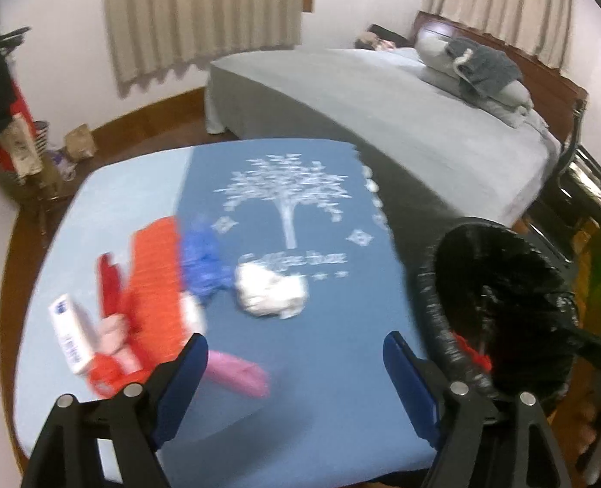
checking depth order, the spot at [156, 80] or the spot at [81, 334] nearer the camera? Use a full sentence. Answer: Between the spot at [156, 80] and the spot at [81, 334], the one that comes first in depth is the spot at [81, 334].
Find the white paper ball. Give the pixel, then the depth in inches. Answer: [271, 291], 10.3 in
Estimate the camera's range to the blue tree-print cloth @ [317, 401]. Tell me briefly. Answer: The blue tree-print cloth @ [317, 401] sits 8.9 in from the camera.
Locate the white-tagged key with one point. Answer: There isn't a white-tagged key in this view.
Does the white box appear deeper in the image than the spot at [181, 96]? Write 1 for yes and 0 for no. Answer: 0
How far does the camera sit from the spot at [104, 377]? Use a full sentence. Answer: The spot at [104, 377] appears at a camera distance of 6.7 in.
